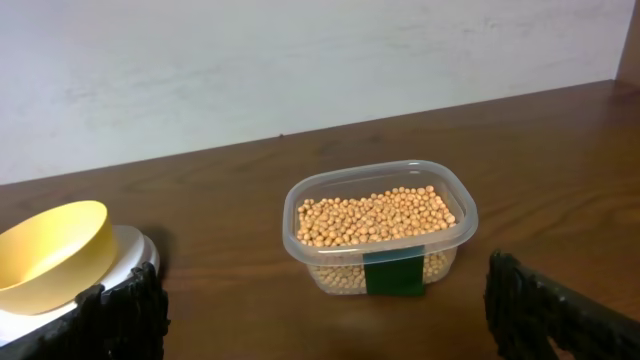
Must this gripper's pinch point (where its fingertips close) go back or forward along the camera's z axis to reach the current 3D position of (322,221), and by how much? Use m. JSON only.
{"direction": "forward", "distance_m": 0.196}

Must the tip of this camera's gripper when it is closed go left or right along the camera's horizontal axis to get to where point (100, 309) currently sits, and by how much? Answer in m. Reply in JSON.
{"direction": "left", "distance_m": 0.049}

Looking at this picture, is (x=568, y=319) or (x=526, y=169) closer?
(x=568, y=319)

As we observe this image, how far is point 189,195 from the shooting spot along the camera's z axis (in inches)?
19.36

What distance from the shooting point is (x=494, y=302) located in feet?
0.277

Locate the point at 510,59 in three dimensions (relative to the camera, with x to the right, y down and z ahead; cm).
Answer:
(34.4, -21.0, 57.0)

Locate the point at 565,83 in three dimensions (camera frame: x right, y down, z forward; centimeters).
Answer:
(46.3, -17.6, 59.7)

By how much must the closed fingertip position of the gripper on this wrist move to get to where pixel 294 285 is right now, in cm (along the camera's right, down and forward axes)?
(-2.1, 6.9, 21.7)

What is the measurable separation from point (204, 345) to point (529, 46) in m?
0.662

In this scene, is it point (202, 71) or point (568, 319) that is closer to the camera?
point (568, 319)

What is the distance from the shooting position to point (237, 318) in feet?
0.955

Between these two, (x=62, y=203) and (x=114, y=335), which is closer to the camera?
(x=114, y=335)

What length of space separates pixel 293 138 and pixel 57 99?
1.385 feet

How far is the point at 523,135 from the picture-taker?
1.564 ft

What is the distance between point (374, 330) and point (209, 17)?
1.657 ft

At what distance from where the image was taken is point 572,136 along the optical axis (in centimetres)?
45.4

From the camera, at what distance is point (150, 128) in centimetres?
60.4

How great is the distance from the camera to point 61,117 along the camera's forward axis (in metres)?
0.585

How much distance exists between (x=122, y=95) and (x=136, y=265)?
0.379m

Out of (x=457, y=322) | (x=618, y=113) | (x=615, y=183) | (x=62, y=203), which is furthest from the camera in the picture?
(x=62, y=203)

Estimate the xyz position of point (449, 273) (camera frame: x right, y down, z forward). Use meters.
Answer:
(0.121, 0.087, 0.293)

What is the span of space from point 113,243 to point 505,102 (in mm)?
641

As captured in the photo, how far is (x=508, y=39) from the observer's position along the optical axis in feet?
1.815

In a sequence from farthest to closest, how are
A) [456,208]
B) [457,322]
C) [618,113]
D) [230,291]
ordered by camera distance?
[618,113] > [230,291] > [456,208] > [457,322]

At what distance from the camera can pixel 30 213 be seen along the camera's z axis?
1.748 feet

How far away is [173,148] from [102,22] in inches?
9.11

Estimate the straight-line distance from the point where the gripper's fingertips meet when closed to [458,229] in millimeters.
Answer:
177
